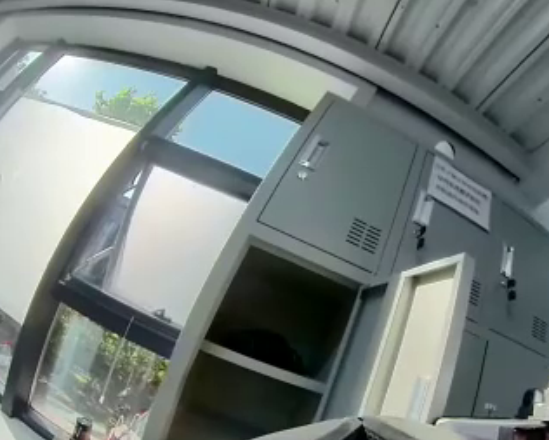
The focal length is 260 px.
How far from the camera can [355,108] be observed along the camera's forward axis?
707mm

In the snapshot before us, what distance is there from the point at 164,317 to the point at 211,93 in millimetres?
1452

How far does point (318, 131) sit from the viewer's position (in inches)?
25.71

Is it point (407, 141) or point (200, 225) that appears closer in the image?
point (407, 141)

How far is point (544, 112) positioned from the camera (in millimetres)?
1066

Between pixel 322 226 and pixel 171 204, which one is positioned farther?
pixel 171 204

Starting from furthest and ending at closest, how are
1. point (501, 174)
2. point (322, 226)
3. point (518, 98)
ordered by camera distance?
point (501, 174), point (518, 98), point (322, 226)

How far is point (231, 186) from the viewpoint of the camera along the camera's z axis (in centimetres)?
145.4

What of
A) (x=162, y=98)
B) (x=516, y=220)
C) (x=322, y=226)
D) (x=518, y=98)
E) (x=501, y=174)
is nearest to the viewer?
(x=322, y=226)

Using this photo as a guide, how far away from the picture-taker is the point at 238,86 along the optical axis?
1.815 metres

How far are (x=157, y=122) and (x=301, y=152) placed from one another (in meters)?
1.255

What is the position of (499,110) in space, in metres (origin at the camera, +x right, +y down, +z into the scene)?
(1.318, -0.801, 1.274)

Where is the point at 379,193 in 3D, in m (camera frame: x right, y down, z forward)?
(0.235, -0.068, 0.580)

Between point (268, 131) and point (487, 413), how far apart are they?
5.776 ft

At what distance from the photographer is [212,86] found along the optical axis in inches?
72.52

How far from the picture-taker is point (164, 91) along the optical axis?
5.865 ft

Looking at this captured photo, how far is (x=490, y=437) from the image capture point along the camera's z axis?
0.388ft

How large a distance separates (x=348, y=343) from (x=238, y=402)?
464mm

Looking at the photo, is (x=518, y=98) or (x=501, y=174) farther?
(x=501, y=174)

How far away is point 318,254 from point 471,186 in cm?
51.4

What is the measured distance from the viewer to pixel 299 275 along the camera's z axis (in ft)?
1.875

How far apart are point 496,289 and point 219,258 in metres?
0.650

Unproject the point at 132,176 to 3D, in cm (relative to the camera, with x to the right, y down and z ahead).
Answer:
(-78.2, -26.1, 149.9)
